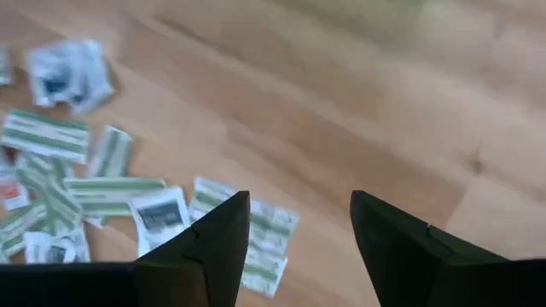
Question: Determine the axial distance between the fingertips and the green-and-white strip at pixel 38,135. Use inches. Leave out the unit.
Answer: 5.5

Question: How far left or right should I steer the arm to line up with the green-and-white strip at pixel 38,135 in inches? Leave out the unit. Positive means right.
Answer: -8.9

